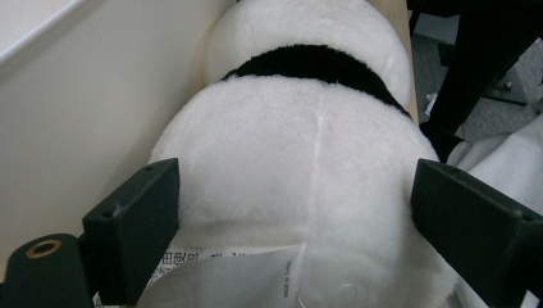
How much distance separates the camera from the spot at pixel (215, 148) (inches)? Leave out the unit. 3.5
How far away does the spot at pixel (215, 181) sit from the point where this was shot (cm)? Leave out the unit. 8.4
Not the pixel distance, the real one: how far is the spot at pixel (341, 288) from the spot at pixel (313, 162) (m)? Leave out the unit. 0.036
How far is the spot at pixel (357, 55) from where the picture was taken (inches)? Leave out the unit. 5.2
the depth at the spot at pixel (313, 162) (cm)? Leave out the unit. 8.6
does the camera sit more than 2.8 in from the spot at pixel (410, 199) yes
